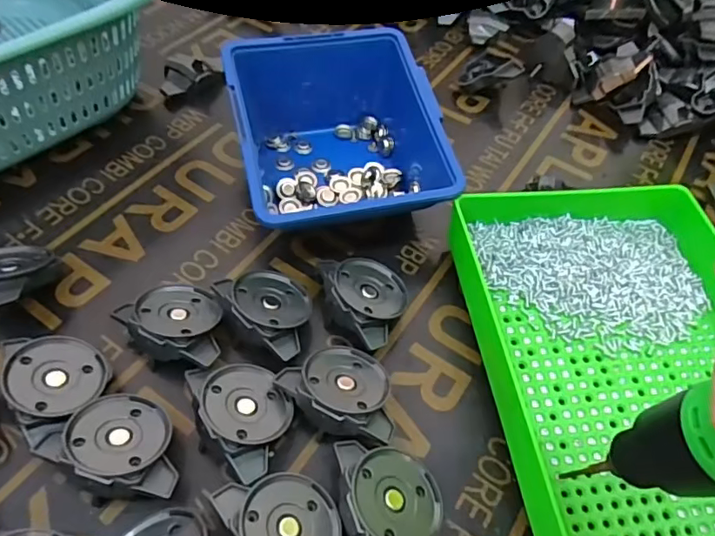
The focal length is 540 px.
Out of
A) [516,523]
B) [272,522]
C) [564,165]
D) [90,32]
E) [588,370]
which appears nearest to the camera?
[272,522]

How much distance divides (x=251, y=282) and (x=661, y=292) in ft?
0.755

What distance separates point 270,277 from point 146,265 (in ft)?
0.260

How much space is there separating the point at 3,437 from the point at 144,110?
0.248 metres

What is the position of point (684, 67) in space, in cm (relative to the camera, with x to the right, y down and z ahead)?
(26.4, -16.2, 43.5)

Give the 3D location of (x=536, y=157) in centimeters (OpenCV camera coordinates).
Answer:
(13.2, -8.2, 39.8)

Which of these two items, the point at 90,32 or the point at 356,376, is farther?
the point at 90,32

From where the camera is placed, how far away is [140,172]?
36.0 centimetres

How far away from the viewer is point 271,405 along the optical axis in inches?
10.16

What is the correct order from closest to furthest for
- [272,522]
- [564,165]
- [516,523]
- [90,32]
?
[272,522]
[516,523]
[90,32]
[564,165]

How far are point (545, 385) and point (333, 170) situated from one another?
0.641 ft

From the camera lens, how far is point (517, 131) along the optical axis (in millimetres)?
415

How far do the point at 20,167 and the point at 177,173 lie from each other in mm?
100

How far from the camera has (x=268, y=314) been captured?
277 mm

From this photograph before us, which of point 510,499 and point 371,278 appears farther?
point 371,278

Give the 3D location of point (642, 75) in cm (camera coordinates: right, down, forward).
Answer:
(21.9, -14.8, 41.4)

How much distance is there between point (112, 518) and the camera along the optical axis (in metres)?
0.236

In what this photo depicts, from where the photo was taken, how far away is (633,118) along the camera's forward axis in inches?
16.35

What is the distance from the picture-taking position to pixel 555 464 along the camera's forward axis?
24.9 cm

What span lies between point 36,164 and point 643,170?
1.395ft

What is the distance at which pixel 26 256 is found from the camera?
29.4 cm

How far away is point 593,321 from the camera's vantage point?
294mm
